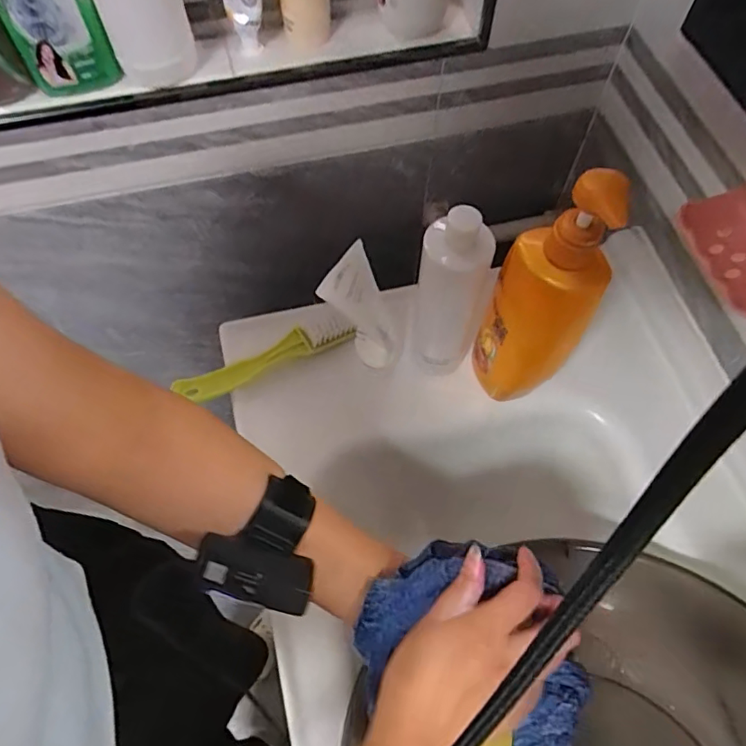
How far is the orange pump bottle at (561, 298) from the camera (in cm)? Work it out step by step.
Edges: (612, 169), (496, 401)
True size across the view ≈ 23.0 cm
Size in pixels = √((612 - 496)² + (401 - 169)²) = 259 px
Focal length ≈ 550 px
Distance from the camera = focal length × true size / size in pixels = 550 × 23.0 / 259 = 48.8 cm
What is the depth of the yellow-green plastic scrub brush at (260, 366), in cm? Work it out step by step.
Edges: (183, 397), (346, 326)
True size across the view ≈ 19.4 cm
Size in pixels = √((346 - 183)² + (397 - 326)²) = 178 px
Distance from the camera = focal length × true size / size in pixels = 550 × 19.4 / 178 = 59.9 cm
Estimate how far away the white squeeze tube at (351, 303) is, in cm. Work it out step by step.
Edges: (342, 255), (387, 367)
True size across the view ≈ 11.8 cm
Size in pixels = √((387 - 342)² + (367 - 255)²) = 121 px
Distance from the camera = focal length × true size / size in pixels = 550 × 11.8 / 121 = 53.6 cm
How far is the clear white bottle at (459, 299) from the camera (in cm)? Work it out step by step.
Edges: (468, 205), (432, 372)
True size across the view ≈ 16.8 cm
Size in pixels = √((468 - 432)² + (372 - 205)²) = 171 px
Distance from the camera = focal length × true size / size in pixels = 550 × 16.8 / 171 = 54.0 cm
